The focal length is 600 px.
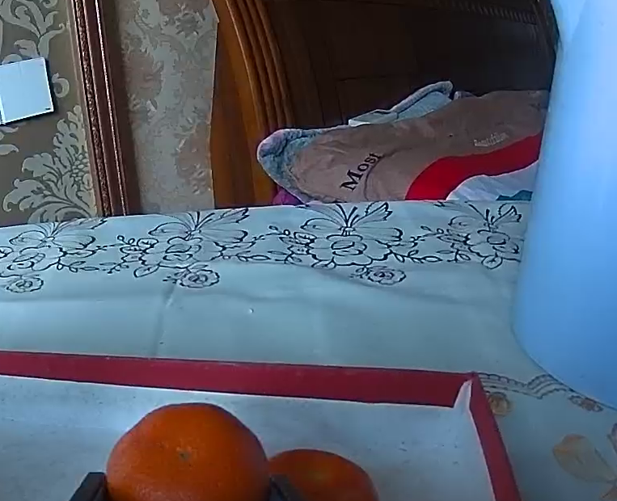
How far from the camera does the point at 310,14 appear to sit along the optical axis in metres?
1.172

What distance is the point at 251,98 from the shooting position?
1.051 meters

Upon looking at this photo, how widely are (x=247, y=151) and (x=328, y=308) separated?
0.790m

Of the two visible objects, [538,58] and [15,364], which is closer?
[15,364]

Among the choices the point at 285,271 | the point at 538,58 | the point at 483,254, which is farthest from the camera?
the point at 538,58

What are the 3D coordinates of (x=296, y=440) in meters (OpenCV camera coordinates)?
(-0.004, 0.074, 0.229)

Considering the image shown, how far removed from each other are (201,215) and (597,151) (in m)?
0.329

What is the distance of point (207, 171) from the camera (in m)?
1.173

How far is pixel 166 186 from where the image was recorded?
1.107 metres

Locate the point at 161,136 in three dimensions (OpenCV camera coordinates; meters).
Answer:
(-0.262, -0.214, 1.072)

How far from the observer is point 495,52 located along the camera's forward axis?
1861 mm

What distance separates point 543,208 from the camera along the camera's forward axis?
0.973 feet

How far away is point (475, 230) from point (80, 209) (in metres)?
0.678

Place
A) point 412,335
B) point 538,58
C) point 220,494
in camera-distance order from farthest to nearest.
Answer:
point 538,58
point 412,335
point 220,494

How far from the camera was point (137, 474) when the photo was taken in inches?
4.57

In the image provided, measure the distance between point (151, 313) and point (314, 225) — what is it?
17.8 cm

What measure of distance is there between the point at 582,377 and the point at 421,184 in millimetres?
659

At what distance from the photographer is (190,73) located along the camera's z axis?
3.589 feet

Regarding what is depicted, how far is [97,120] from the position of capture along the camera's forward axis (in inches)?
36.04

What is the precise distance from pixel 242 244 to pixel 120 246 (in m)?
0.093

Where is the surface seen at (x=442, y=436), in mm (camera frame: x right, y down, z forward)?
(55, 71, 227)

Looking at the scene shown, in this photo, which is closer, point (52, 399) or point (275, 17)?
point (52, 399)

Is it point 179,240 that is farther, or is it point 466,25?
point 466,25
